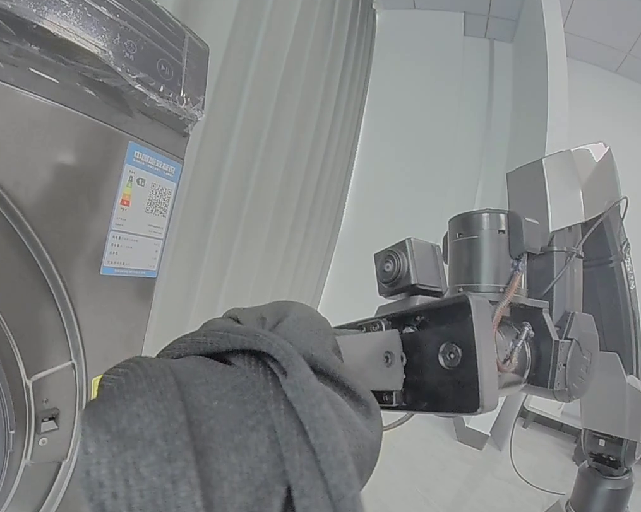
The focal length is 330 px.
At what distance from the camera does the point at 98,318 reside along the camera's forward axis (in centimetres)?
21.8

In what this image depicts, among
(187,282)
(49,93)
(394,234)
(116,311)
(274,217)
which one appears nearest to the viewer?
(49,93)

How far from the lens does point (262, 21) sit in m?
1.03

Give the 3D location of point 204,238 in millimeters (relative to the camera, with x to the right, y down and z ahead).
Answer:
(-364, -61, 1007)

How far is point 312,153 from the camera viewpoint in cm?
170.1

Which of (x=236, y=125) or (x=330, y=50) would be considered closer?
(x=236, y=125)

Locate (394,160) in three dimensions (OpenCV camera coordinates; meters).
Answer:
(0.567, -0.708, 2.511)

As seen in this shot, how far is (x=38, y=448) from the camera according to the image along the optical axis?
175 mm

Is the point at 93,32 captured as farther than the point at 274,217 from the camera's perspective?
No

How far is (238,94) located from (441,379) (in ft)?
3.54

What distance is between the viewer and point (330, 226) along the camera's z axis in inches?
91.46

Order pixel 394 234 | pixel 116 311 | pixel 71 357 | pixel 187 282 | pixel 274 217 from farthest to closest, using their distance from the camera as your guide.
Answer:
1. pixel 394 234
2. pixel 274 217
3. pixel 187 282
4. pixel 116 311
5. pixel 71 357

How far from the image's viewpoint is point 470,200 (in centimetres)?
238.1

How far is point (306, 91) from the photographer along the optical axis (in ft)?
4.87

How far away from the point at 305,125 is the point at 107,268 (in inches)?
57.93

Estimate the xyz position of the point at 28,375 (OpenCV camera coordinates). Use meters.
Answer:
(-0.212, 0.088, 0.168)

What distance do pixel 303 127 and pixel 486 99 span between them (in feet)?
5.41

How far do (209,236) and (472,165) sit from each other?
2.07m

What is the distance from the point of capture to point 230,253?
1.19 metres

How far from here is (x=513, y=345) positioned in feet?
0.68

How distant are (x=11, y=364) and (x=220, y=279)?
1015mm

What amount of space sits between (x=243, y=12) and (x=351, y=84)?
1304 mm
